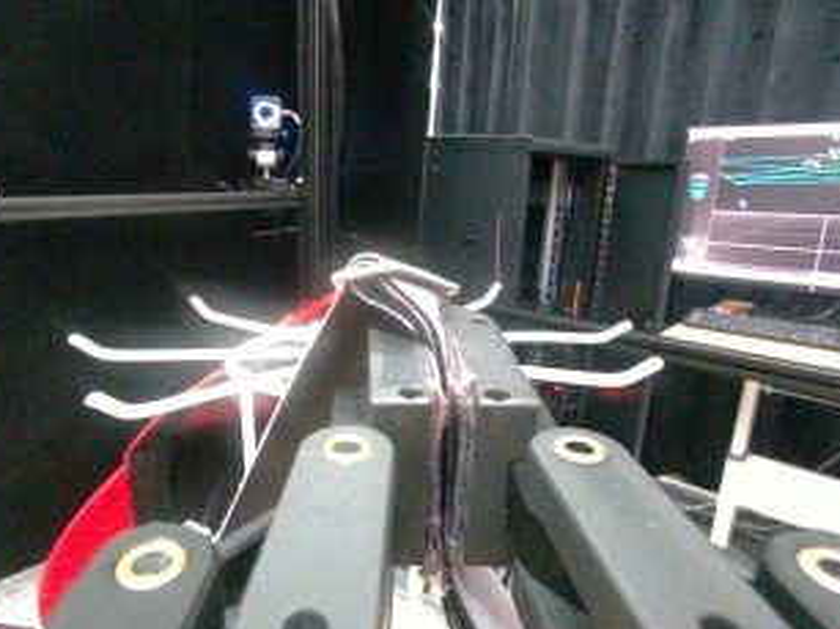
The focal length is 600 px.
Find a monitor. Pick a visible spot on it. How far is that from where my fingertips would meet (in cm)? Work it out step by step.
Where the fingertips would meet: pixel (414, 363), depth ≈ 11.2 cm
Monitor: pixel (819, 199), depth ≈ 127.8 cm
Forward = object depth − fingertip depth = 127.8 − 11.2 = 116.6 cm
Right of the fingertips ≈ 96.8 cm
Down from the fingertips ≈ -28.7 cm
Distance = √(forward² + right² + down²) = √(116.6² + 96.8² + (-28.7)²) = 154.2 cm
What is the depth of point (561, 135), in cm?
199.3
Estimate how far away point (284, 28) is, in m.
1.487
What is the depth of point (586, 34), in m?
1.900
